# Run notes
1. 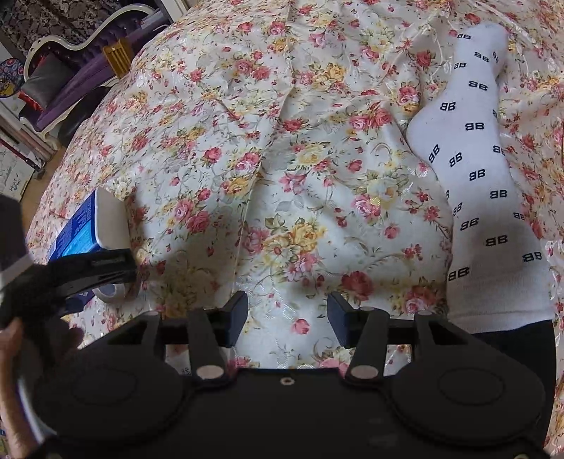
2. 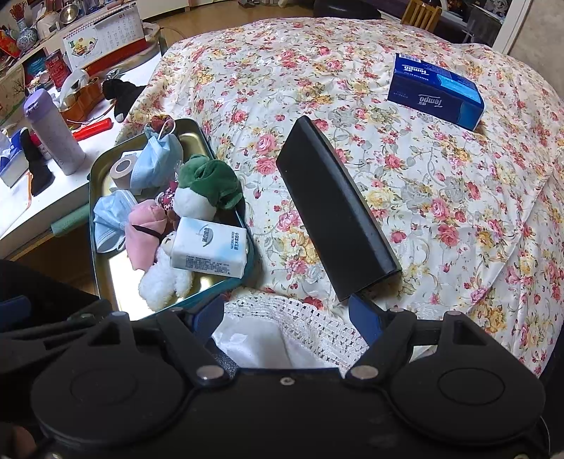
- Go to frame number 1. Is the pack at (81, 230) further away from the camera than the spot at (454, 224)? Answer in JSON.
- {"estimate": true}
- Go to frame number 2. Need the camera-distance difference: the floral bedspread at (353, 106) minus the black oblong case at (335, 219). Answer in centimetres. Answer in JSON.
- {"estimate_cm": 12}
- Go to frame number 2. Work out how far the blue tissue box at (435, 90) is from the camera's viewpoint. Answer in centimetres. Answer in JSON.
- {"estimate_cm": 30}
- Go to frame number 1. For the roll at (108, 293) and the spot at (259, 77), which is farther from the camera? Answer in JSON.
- {"estimate": "spot at (259, 77)"}
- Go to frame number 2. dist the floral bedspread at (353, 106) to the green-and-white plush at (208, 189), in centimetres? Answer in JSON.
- {"estimate_cm": 23}
